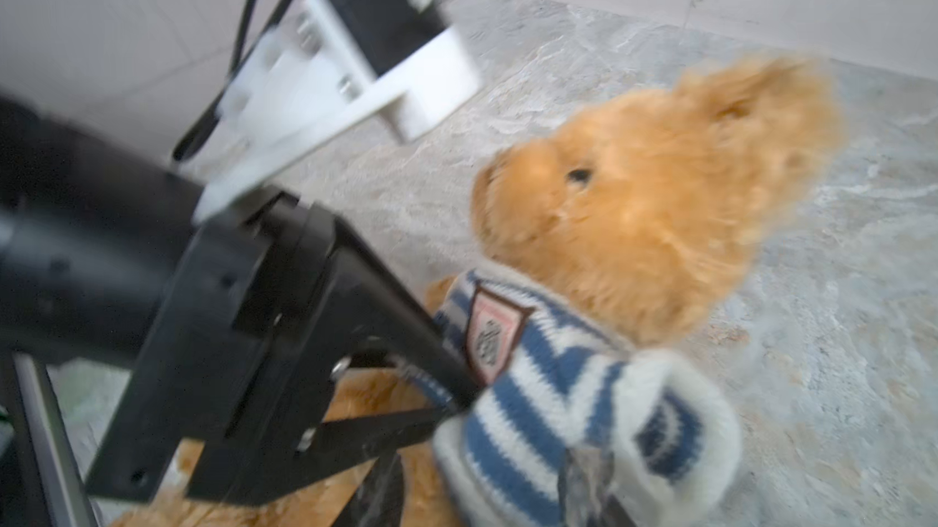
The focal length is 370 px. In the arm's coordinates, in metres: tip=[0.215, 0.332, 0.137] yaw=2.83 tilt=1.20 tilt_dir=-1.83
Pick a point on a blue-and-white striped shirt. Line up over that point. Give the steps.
Blue-and-white striped shirt: pixel (538, 399)
Spot straight below the gripper: (487, 507)
Error right in the image ≈ 0.019 m
Error up in the image ≈ 0.022 m
Image right, in the arm's axes = (cos(yaw), sin(yaw)) = (cos(2.83), sin(2.83)) = (-0.952, 0.307)
Image up, in the arm's axes = (-sin(yaw), cos(yaw)) = (-0.307, -0.952)
Move = error right × image right + error up × image up = 0.019 × (-0.952, 0.307) + 0.022 × (-0.307, -0.952) = (-0.025, -0.015) m
New position = tip + move = (0.215, 0.332) + (-0.025, -0.015) = (0.190, 0.317) m
Length of the move = √((-0.025)² + (-0.015)²) = 0.029 m
Lined up already (within 0.02 m)? 0.029 ≥ 0.02, so no
